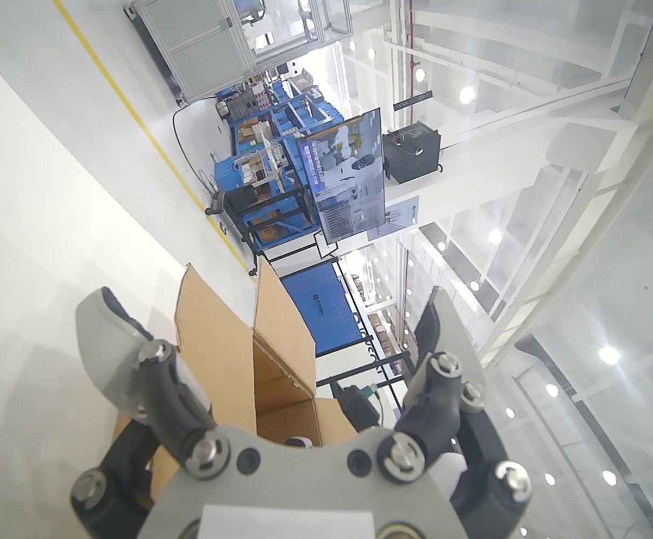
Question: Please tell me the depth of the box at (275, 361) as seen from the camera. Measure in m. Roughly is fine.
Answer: 0.4 m

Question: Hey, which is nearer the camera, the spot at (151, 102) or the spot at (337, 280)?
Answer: the spot at (151, 102)

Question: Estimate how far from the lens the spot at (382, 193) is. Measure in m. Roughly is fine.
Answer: 3.4 m

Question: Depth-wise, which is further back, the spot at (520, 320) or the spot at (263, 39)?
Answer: the spot at (520, 320)

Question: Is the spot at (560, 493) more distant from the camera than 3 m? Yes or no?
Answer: yes

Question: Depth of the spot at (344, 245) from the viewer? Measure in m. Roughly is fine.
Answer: 4.0 m

